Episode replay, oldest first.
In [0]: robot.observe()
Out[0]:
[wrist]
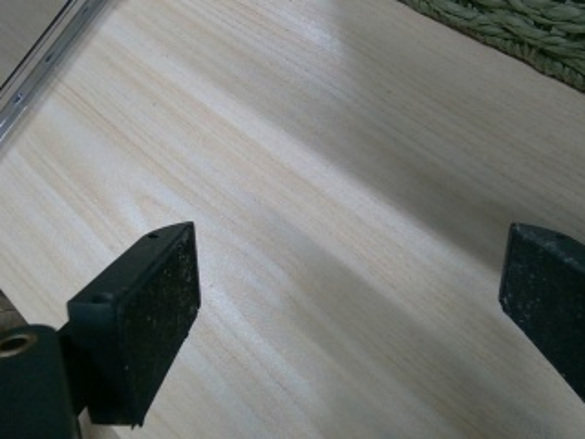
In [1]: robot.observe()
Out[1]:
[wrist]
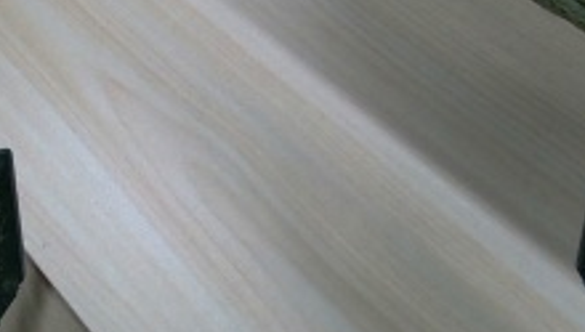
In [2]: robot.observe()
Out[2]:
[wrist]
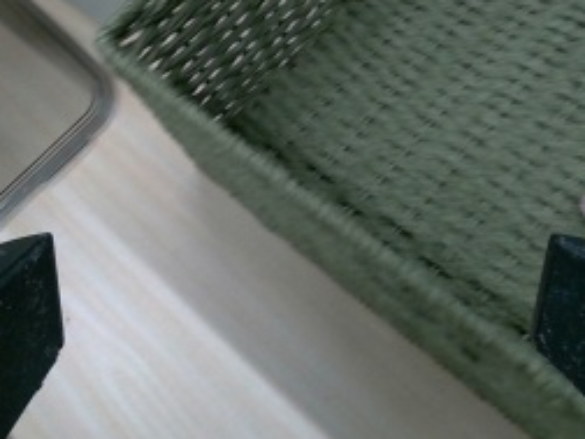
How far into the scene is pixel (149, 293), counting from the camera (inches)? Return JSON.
{"value_in": 10.8}
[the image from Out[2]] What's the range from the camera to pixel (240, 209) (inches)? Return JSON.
{"value_in": 11.1}
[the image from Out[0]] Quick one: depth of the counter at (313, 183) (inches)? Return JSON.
{"value_in": 5.3}
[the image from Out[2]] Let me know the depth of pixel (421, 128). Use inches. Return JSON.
{"value_in": 10.9}
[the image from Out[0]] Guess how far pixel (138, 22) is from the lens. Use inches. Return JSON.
{"value_in": 6.8}
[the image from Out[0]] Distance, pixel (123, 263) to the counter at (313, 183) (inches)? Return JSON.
{"value_in": 2.8}
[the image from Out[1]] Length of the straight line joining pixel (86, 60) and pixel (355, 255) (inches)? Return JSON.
{"value_in": 4.8}
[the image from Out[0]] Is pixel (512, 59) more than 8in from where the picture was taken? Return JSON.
{"value": false}
